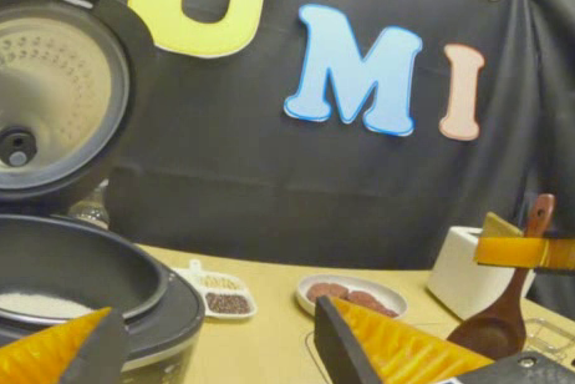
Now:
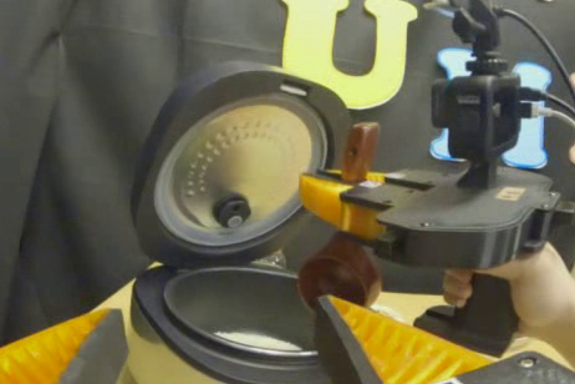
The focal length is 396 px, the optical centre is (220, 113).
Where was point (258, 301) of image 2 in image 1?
[49, 258]
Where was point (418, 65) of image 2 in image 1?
[276, 18]
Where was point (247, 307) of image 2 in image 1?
[32, 264]
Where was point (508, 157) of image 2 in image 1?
[369, 121]
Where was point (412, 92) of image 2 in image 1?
[267, 46]
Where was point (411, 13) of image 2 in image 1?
out of view
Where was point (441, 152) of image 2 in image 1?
[293, 111]
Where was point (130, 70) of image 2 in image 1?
out of view
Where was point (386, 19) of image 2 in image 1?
out of view
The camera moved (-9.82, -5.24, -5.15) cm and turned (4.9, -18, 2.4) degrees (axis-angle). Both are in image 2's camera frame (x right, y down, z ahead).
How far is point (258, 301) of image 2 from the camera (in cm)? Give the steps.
Match in image 1: (49, 258)
Lens distortion: too large to triangulate
Depth by eye ≈ 44.4 cm
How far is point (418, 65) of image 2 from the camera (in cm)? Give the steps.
Match in image 1: (276, 18)
Lens distortion: too large to triangulate
Depth by eye ≈ 91.0 cm
